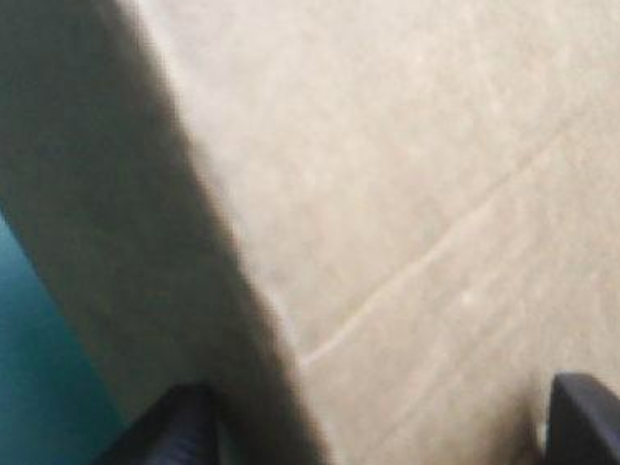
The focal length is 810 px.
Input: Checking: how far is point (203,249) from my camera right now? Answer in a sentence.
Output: Point (203,249) appears at a camera distance of 9.5 cm.
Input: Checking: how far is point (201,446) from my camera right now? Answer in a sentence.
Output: Point (201,446) appears at a camera distance of 10.8 cm.
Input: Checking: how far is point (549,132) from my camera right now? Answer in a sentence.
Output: Point (549,132) appears at a camera distance of 14.2 cm.
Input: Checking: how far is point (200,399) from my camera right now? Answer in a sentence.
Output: Point (200,399) appears at a camera distance of 11.1 cm.
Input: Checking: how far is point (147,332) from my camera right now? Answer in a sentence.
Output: Point (147,332) appears at a camera distance of 12.9 cm.
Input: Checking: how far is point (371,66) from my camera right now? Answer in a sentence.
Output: Point (371,66) appears at a camera distance of 10.8 cm.
